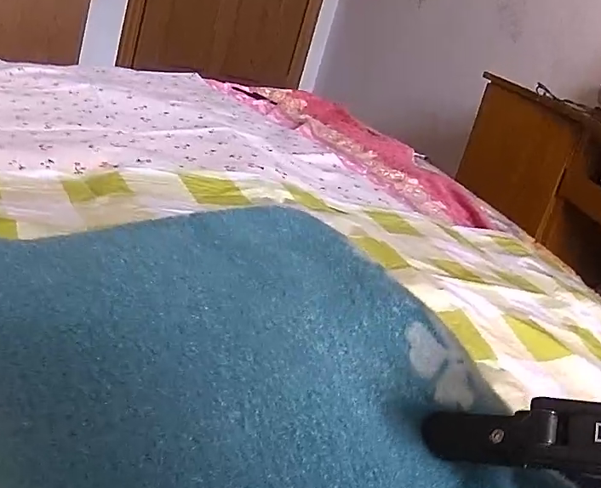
(1) Does the blue fleece garment located at (220, 418) fall at a range of less than 30 cm from the camera? Format: JSON
Solution: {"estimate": true}
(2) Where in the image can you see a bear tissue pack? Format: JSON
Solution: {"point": null}
